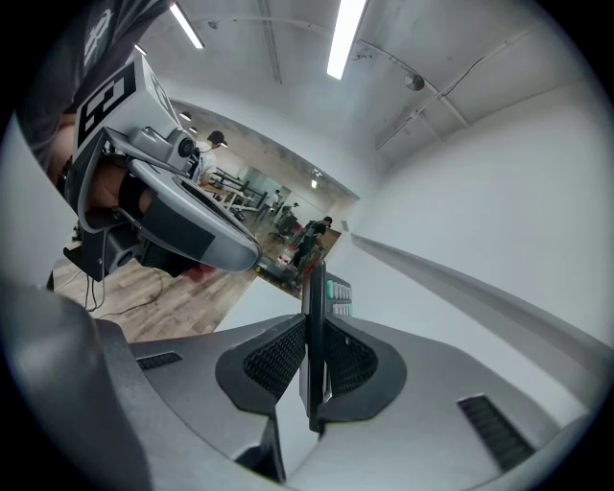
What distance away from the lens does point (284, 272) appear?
2491 millimetres

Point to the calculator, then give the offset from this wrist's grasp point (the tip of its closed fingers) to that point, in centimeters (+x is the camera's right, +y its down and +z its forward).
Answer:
(313, 316), offset (0.9, 0.0, -0.8)

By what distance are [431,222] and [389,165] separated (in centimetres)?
170.1

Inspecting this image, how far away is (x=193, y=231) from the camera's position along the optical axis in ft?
0.246

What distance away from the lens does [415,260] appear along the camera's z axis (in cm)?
80.2

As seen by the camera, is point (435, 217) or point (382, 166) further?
point (382, 166)

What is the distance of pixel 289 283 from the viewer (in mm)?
2406

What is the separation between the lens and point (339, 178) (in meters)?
1.950

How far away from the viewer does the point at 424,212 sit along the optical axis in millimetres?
800

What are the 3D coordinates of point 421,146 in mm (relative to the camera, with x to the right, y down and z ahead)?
(1309, -1159, 1262)

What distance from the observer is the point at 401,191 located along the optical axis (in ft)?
4.150

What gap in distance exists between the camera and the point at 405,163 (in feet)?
4.891

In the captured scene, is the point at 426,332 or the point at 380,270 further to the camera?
the point at 380,270

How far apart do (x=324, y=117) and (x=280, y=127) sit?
672 mm

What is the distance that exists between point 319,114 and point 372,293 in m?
2.450

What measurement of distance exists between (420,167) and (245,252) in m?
1.674

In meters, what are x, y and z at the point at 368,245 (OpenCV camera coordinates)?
(0.666, 0.007, 1.590)
